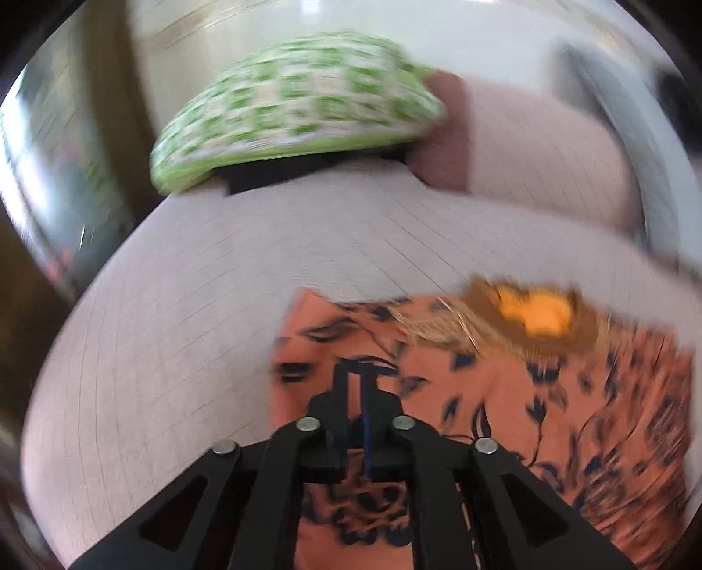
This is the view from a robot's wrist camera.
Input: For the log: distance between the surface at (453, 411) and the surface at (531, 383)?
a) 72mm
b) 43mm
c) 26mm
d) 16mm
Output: a)
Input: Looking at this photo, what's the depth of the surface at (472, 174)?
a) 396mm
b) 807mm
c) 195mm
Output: a)
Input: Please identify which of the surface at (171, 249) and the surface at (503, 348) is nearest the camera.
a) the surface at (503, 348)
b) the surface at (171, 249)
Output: a)
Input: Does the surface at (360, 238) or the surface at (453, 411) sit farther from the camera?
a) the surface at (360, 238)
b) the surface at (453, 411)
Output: a)
